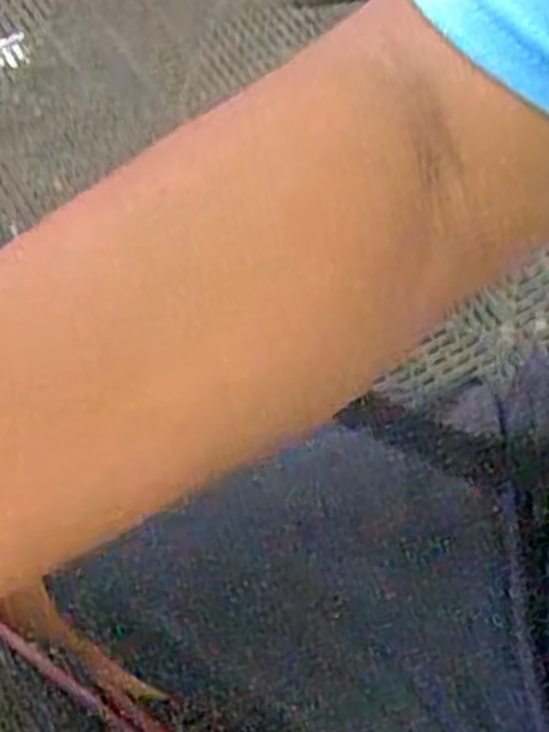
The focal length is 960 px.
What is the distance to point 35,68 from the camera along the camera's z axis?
1.176 m

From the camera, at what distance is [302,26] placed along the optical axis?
1.200 m

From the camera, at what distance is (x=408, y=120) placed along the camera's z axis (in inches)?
10.56

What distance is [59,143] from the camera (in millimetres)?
1128

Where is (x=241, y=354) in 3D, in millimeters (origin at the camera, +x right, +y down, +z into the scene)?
(-8, -2, 235)

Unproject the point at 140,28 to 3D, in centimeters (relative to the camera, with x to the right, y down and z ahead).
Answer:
(-15.9, -39.6, 120.7)

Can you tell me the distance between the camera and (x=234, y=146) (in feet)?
0.819

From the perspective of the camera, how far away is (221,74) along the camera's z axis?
117.4 centimetres

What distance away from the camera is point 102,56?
119.3 cm

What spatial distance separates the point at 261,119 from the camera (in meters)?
0.256

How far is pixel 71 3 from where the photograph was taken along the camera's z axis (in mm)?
1197
